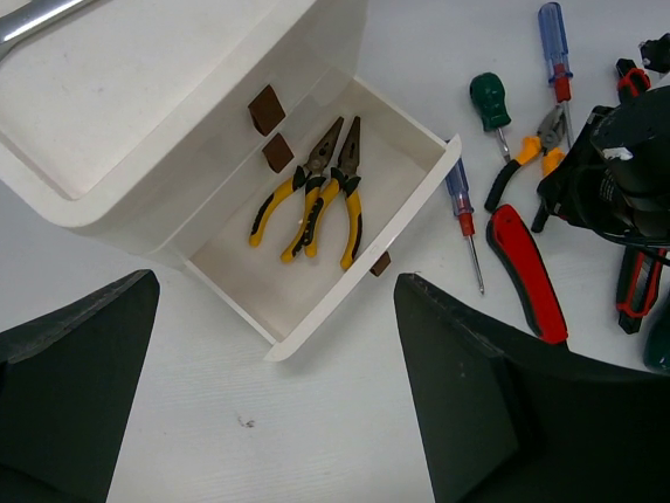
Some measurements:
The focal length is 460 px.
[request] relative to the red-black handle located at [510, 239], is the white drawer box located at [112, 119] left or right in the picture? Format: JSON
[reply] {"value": "left"}
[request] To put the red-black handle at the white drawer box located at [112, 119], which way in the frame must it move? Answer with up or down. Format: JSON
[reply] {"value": "up"}
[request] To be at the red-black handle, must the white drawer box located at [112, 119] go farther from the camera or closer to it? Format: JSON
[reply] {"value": "farther"}
